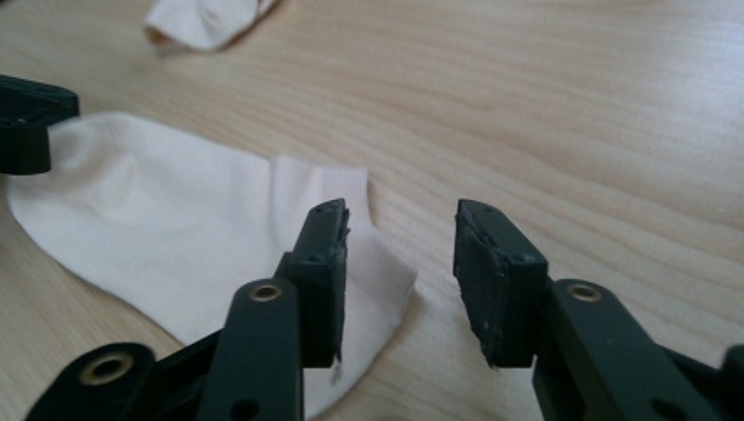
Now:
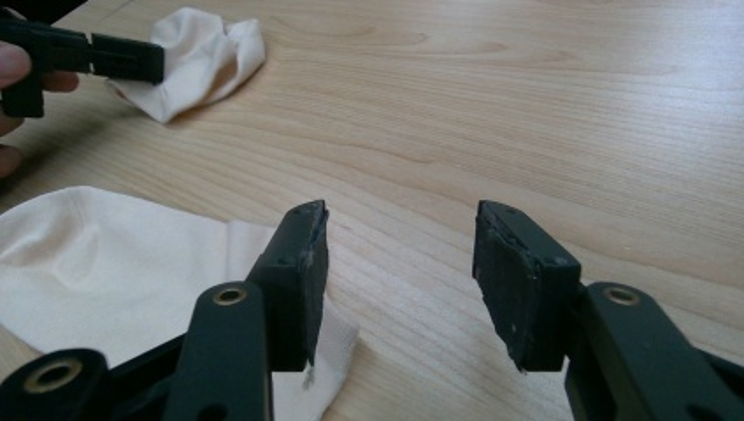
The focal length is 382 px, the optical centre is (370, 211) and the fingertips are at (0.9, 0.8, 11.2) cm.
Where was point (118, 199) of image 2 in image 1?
[155, 130]
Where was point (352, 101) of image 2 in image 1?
[405, 41]
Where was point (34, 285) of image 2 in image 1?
[71, 211]
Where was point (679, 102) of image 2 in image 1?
out of view
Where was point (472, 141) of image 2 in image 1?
[540, 88]
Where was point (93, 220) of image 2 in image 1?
[129, 149]
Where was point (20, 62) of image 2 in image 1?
out of view
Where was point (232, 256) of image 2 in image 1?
[276, 193]
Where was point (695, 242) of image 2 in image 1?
out of view
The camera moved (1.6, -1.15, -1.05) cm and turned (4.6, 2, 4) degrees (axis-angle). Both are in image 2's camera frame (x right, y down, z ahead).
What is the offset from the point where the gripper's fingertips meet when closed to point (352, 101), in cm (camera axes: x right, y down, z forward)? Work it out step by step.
Match in image 1: (405, 41)
Lens distortion: small
Corrected for the turn = (405, 41) rotated by (-4.6, -2, -4) degrees = (380, 75)
Shift in x = 380 - 352 = 28 px
Pixels from centre = 380 - 370 = 10 px
Depth = (focal length * move right - pixels from centre * move ahead) / shift = (382 * 1.6 - 10 * (-1.05)) / 28 = (611.2 - (-10.5)) / 28 = 621.7 / 28 = 22.2 cm
Right of the camera = (x - centre x) * depth / focal length = (352 - 370) * 22.2 / 382 = -1.0 cm
Down from the camera = (y - centre y) * depth / focal length = (101 - 211) * 22.2 / 382 = -6.4 cm
From the fingertips = (right, down, depth) - fingertips = (-1.0, -6.4, 22.2) - (0.9, 0.8, 11.2) = (-1.9, -7.2, 11.0) cm
Would closing now pinch that exact spot? no
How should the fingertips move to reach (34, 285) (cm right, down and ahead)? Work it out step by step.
Match in image 1: (71, 211)
Lens distortion: small
Corrected for the turn = (71, 211) rotated by (-4.6, -2, -4) degrees = (49, 264)
Shift in y = 264 - 285 = -21 px
Pixels from centre = 264 - 211 = 53 px
Depth = (focal length * move down - pixels from centre * move ahead) / shift = (382 * (-1.15) - 53 * (-1.05)) / (-21) = (-439.3 - (-55.65)) / (-21) = -383.65 / (-21) = 18.3 cm
Right of the camera ~ -16.3 cm
Down from the camera ~ 3.5 cm
From the fingertips = (right, down, depth) - fingertips = (-16.3, 3.5, 18.3) - (0.9, 0.8, 11.2) = (-17.2, 2.7, 7.1) cm
Would closing now pinch that exact spot? no
